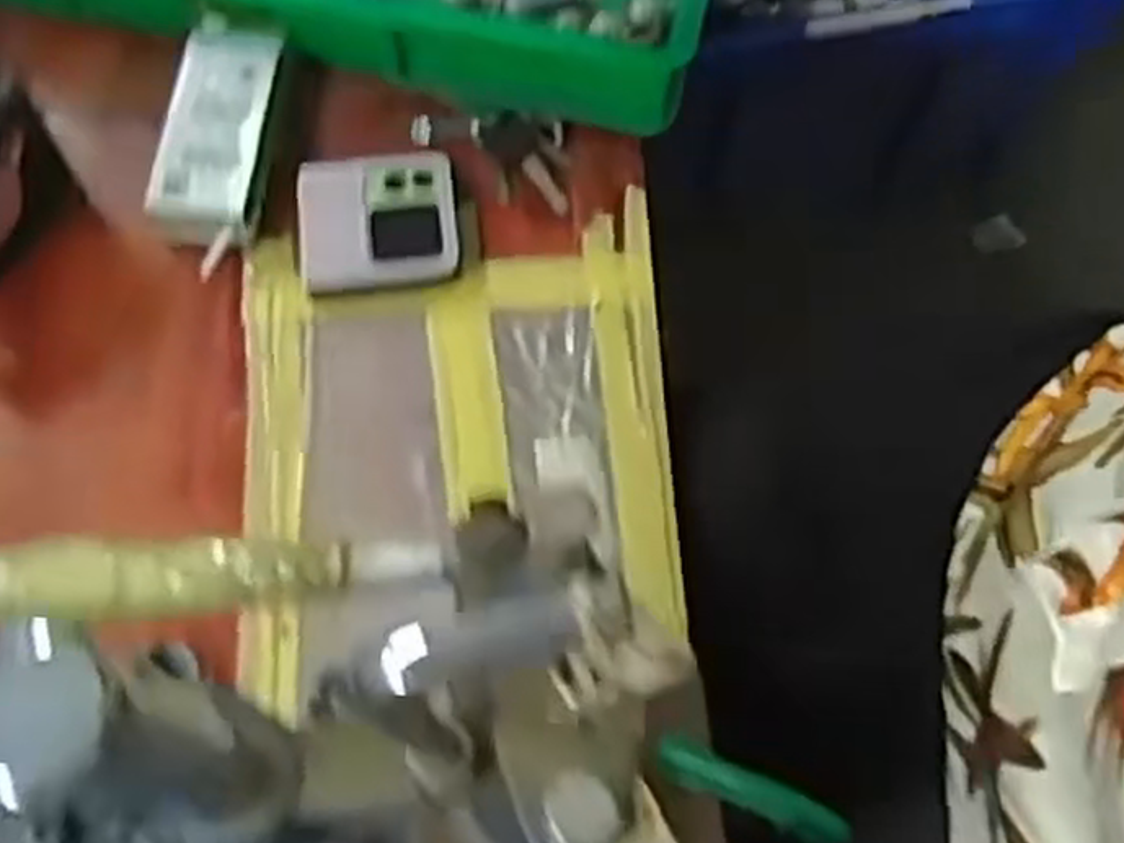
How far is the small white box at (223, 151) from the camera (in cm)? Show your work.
Edge pixels: (246, 25), (194, 246)
Physical span ≈ 12.8 cm
Span in the image = √((246 - 194)² + (246 - 25)²) = 227 px
Focal length ≈ 1210 px
Distance = focal length × physical span / span in the image = 1210 × 12.8 / 227 = 68.2 cm
